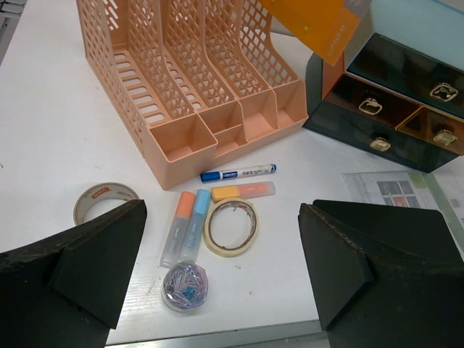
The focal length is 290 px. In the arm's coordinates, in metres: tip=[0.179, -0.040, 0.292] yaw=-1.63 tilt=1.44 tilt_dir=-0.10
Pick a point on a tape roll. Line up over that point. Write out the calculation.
Tape roll: pixel (237, 203)
Where the gripper would land: (169, 289)
Offset right in the image ≈ 0.098 m
Offset up in the image ≈ 0.144 m
Image right, in the arm's axes = (cos(yaw), sin(yaw)) = (cos(-1.63), sin(-1.63)) = (-0.059, -0.998)
Image up, in the arm's axes = (-sin(yaw), cos(yaw)) = (0.998, -0.059)
Move = offset right × image right + offset up × image up = 0.098 × (-0.059, -0.998) + 0.144 × (0.998, -0.059) = (0.138, -0.106) m
Goal = tip + move = (0.179, -0.040) + (0.138, -0.106) = (0.317, -0.146) m
Distance to move = √(0.138² + (-0.106)²) = 0.174 m
Lined up to begin with (within 0.02 m)? 0.174 ≥ 0.02, so no
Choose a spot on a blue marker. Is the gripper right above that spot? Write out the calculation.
Blue marker: pixel (264, 170)
Where the gripper would land: (169, 289)
Offset right in the image ≈ 0.148 m
Offset up in the image ≈ 0.217 m
Image right, in the arm's axes = (cos(yaw), sin(yaw)) = (cos(-1.63), sin(-1.63)) = (-0.059, -0.998)
Image up, in the arm's axes = (-sin(yaw), cos(yaw)) = (0.998, -0.059)
Move = offset right × image right + offset up × image up = 0.148 × (-0.059, -0.998) + 0.217 × (0.998, -0.059) = (0.208, -0.161) m
Goal = tip + move = (0.179, -0.040) + (0.208, -0.161) = (0.387, -0.201) m
Distance to move = √(0.208² + (-0.161)²) = 0.263 m
Lined up (within 0.02 m)? 0.263 ≥ 0.02, so no
